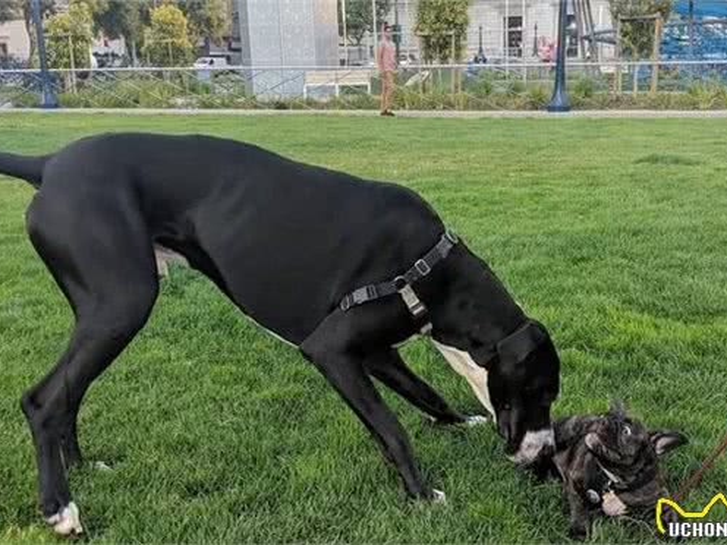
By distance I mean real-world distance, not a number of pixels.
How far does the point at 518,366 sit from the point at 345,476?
79 centimetres

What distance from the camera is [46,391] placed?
2965mm

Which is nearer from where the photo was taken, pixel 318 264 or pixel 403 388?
pixel 318 264

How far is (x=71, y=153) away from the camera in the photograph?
3.07 meters

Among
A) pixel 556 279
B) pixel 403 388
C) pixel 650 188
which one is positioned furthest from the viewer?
pixel 650 188

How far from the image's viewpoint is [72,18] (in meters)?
29.0

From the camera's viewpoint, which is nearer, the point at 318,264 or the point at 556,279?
the point at 318,264

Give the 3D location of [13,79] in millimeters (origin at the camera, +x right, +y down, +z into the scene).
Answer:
(-10901, -6011, 25676)

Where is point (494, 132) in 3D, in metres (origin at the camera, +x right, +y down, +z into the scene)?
(2.33, -2.49, 14.84)

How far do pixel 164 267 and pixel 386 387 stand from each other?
4.12ft

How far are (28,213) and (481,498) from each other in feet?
6.48

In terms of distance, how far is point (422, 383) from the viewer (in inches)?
146

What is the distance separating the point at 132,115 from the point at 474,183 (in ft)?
43.9

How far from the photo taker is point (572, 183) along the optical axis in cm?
915

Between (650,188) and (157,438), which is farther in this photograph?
(650,188)

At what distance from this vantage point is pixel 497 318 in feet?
10.4

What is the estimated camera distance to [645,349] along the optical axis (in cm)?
442

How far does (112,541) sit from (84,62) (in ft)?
92.3

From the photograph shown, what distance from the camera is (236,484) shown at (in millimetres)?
3190

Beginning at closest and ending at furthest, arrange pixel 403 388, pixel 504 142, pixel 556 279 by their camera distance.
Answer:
pixel 403 388 < pixel 556 279 < pixel 504 142

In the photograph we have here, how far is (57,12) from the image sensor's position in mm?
32369

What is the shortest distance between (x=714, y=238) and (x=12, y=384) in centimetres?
523

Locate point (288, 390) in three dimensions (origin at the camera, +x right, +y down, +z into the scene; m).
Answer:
(-0.37, 0.57, 4.02)
